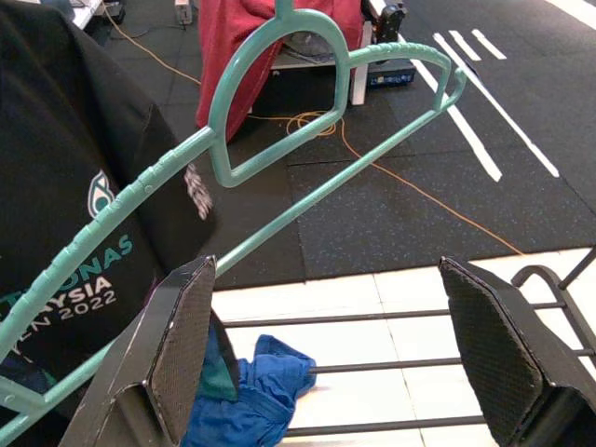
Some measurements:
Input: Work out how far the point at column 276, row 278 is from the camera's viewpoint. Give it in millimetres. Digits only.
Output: 951
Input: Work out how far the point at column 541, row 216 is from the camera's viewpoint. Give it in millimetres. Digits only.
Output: 1065
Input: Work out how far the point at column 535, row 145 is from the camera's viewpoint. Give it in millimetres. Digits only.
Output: 1265
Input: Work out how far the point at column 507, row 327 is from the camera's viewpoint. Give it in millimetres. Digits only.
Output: 76
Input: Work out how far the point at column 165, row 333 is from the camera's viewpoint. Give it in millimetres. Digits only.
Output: 75
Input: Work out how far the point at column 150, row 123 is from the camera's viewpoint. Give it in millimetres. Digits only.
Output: 328
